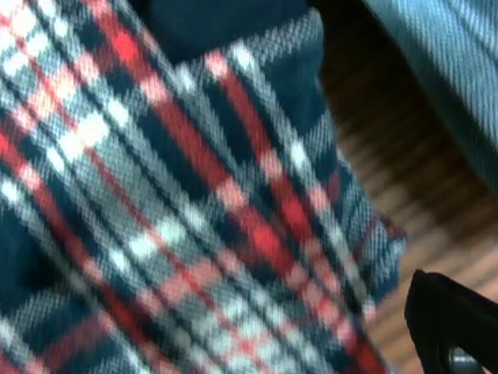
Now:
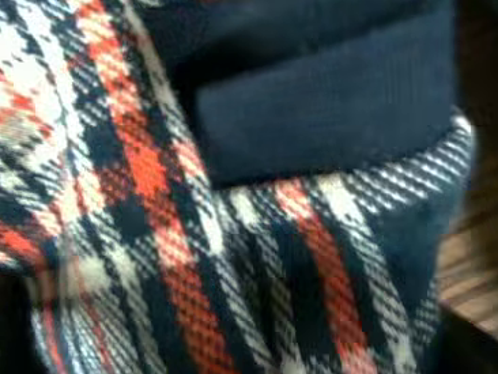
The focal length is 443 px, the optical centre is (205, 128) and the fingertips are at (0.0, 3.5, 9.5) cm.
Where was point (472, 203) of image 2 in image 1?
[324, 75]
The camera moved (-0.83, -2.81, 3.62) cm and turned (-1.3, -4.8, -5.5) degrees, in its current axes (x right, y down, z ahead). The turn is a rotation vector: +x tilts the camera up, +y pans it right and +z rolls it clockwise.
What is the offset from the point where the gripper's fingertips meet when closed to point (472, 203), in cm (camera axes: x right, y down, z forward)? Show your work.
In image 1: (324, 75)
Lens distortion: small
With the camera's turn undone = (324, 75) rotated by (1.3, 4.8, 5.5) degrees = (370, 77)
Shift in y = 77 - 203 = -126 px
Pixels from centre = 77 - 128 = -51 px
Depth = (focal length * move down - pixels from centre * move ahead) / shift = (443 * (-2.81) - (-51) * 3.62) / (-126) = (-1244.83 - (-184.62)) / (-126) = -1060.21 / (-126) = 8.4 cm
Right of the camera = (x - centre x) * depth / focal length = (472 - 205) * 8.4 / 443 = 5.1 cm
Down from the camera = (y - centre y) * depth / focal length = (203 - 128) * 8.4 / 443 = 1.4 cm
Offset = (right, down, depth) - fingertips = (5.1, 1.4, 8.4) - (0.0, 3.5, 9.5) = (5.1, -2.1, -1.1) cm
Between the fingers? no
